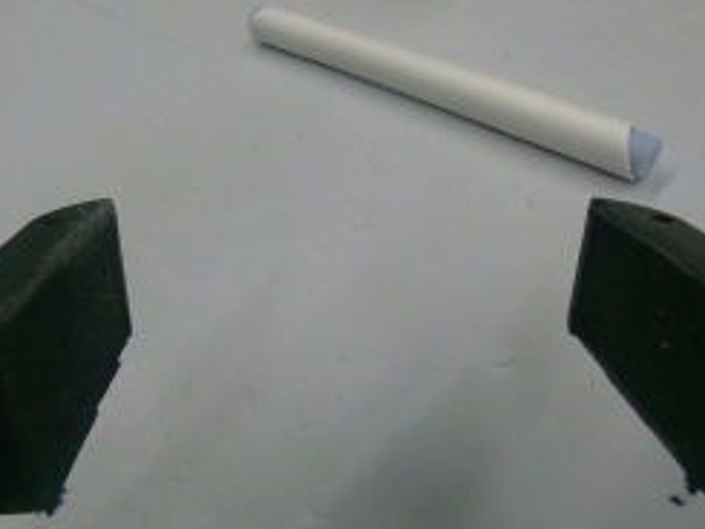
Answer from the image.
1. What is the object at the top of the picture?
A rolled-up white tube
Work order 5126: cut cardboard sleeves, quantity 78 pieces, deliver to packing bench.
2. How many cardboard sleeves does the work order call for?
The work order calls for 78 cardboard sleeves.
3. I'd like to know which is nearer the camera: the white stick at (450, 81) or the surface at (231, 349). Answer in a sentence.
That's the surface at (231, 349).
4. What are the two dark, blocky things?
Gripper fingers
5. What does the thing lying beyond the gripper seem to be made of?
Probably paper
